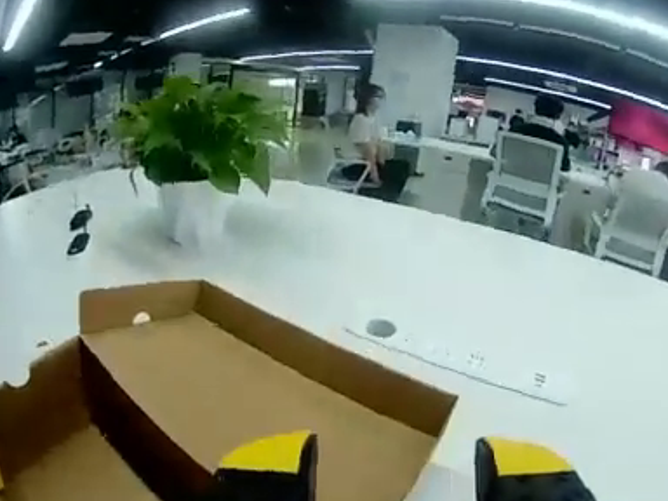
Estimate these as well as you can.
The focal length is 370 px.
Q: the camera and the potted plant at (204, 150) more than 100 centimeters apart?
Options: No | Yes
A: No
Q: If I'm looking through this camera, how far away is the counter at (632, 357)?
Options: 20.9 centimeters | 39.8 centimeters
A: 39.8 centimeters
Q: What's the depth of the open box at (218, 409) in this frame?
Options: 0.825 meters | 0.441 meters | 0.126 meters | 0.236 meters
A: 0.236 meters
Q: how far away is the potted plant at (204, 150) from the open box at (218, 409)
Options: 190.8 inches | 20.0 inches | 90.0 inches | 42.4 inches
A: 20.0 inches
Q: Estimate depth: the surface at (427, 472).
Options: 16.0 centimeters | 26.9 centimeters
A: 26.9 centimeters
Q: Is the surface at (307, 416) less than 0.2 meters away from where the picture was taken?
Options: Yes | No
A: No
